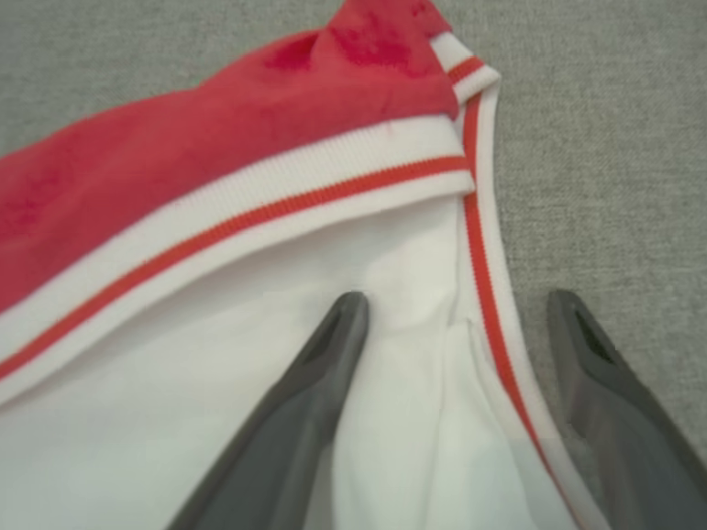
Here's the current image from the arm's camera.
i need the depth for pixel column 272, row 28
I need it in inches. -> ~5.2 inches.
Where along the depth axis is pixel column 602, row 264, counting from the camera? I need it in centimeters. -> ~9.1 centimeters.
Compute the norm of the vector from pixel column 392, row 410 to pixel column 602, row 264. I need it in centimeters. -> ~5.4 centimeters.
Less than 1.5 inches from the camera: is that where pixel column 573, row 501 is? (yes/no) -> No.
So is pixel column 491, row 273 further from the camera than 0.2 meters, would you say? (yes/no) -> No.
